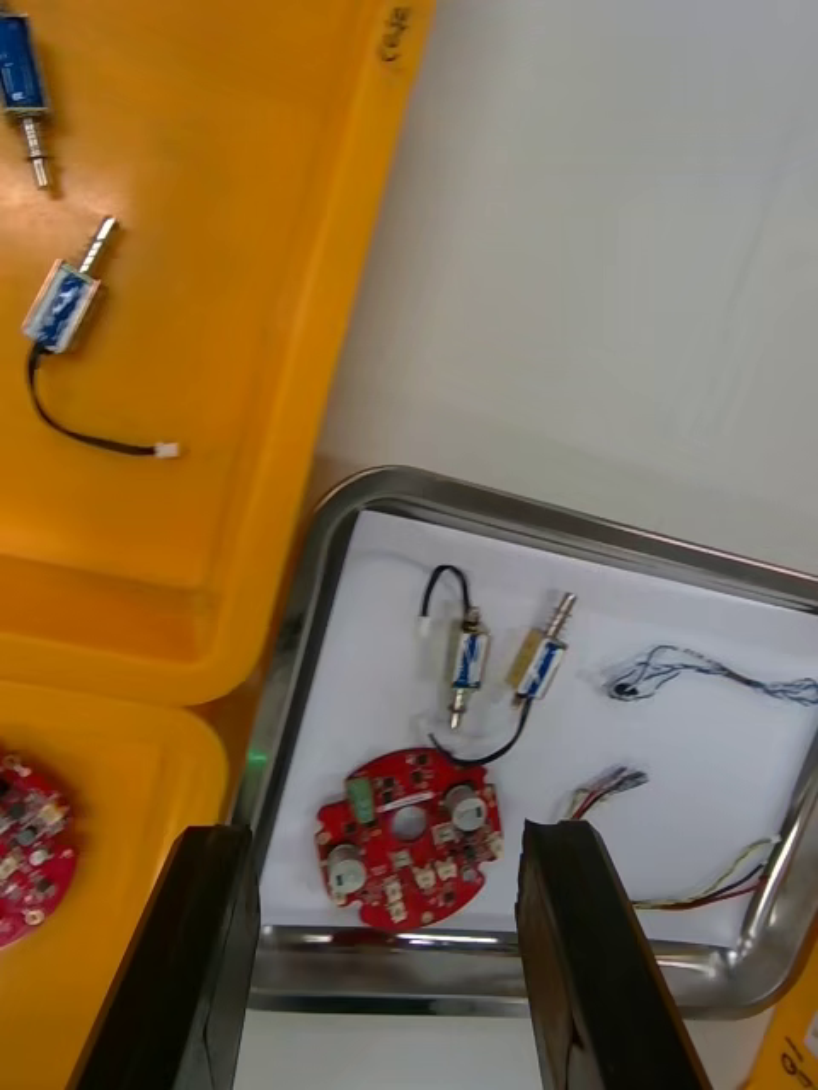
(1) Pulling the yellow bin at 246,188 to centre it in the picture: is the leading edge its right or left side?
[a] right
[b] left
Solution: a
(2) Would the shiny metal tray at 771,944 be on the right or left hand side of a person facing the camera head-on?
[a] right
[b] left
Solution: b
